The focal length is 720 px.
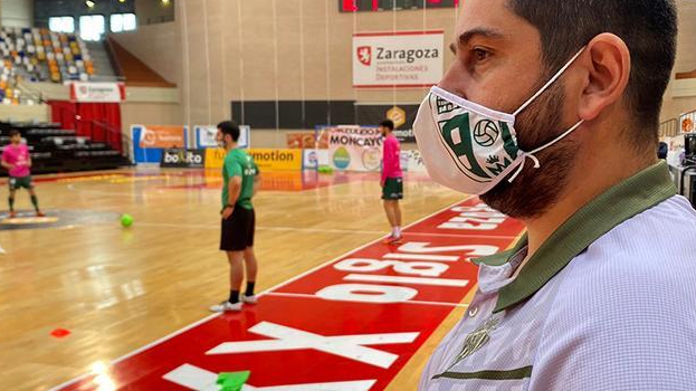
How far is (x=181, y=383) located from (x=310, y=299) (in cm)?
252

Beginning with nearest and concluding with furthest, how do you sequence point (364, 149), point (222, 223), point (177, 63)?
point (222, 223) < point (364, 149) < point (177, 63)

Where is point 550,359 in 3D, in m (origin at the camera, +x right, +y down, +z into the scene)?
(0.20, 0.16, 0.71)

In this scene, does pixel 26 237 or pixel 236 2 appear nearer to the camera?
pixel 26 237

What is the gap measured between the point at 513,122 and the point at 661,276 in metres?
0.35

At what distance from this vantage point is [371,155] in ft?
91.4

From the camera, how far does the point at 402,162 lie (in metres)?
26.6

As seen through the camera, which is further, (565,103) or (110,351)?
(110,351)

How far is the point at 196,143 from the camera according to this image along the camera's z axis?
31.5 metres

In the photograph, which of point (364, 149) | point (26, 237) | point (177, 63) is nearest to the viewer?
point (26, 237)

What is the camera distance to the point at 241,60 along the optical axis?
31.7 m

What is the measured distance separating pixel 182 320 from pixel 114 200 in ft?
38.9

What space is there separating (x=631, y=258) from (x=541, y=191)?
26cm

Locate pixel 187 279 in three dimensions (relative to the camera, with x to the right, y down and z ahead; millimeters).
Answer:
(-1890, 997, 8557)

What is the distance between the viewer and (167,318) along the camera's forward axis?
6826 mm

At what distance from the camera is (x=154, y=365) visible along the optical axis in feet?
17.9

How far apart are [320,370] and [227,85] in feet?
91.3

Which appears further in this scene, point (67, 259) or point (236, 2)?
point (236, 2)

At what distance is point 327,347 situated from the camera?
19.0 ft

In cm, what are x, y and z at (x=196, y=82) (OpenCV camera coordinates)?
(-674, -504, 3265)

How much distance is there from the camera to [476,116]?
104 centimetres

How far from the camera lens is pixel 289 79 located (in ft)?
102

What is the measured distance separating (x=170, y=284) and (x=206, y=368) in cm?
309
